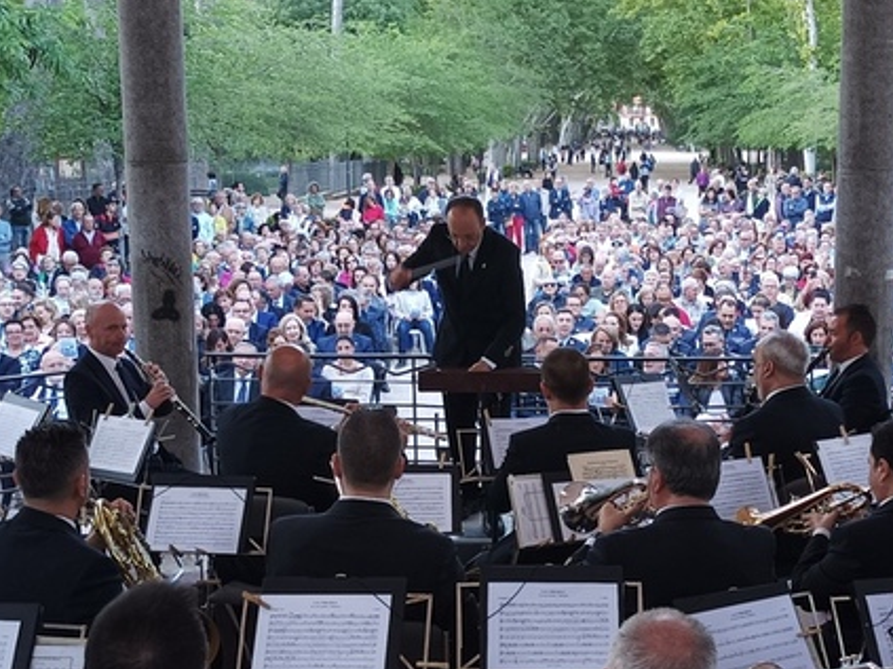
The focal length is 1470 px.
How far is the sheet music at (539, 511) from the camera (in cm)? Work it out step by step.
Edges: (536, 473), (536, 548)
True size ≈ 32.0 cm
Apparent size = 548 - 473 = 75 px
Distance = focal length · true size / apparent size = 1470 · 32.0 / 75 = 627.2 cm
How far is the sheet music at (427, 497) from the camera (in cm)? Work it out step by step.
Edges: (441, 469), (441, 533)
True size ≈ 28.0 cm
Apparent size = 533 - 469 = 64 px
Distance = focal length · true size / apparent size = 1470 · 28.0 / 64 = 643.1 cm
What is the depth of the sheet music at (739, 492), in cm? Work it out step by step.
Edges: (711, 499), (775, 499)
True size ≈ 28.9 cm
Apparent size = 775 - 711 = 64 px
Distance = focal length · true size / apparent size = 1470 · 28.9 / 64 = 663.8 cm
